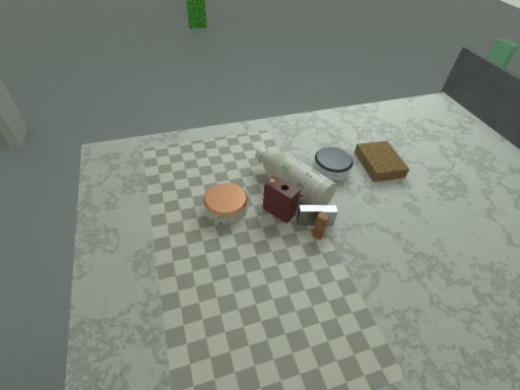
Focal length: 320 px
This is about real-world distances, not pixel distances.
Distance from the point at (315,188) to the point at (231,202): 6.3 inches
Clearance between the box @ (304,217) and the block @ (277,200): 0.3 inches
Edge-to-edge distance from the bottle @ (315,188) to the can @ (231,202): 2.6 inches
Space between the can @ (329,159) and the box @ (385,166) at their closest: 1.4 inches
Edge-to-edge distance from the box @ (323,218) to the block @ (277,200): 2.0 inches
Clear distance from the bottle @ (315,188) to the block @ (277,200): 0.7 inches
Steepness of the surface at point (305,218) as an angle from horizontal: 90 degrees
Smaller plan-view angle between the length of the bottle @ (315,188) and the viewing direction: 49 degrees
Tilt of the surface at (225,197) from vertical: 90 degrees
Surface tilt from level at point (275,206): 90 degrees
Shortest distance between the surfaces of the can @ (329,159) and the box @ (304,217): 4.2 inches
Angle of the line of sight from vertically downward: 43 degrees
